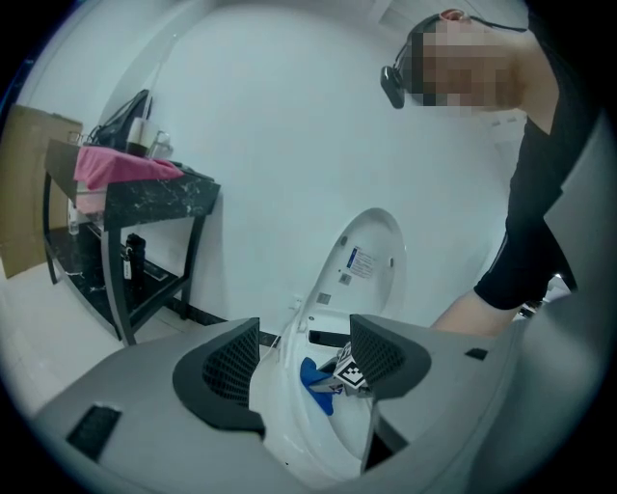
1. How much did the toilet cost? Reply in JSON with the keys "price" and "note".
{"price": null, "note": "The photo doesn't show what the toilet cost, so I can't tell."}
2. What is the depth value of the cloth @ <315, 377>? [m]
About 0.305 metres
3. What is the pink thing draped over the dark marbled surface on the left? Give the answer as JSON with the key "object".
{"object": "cloth"}
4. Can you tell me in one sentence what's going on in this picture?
A wide-angle view past a grey gripper shows a white toilet with its lid up, a dark side table holding various items, and a person in black leaning in from the right.
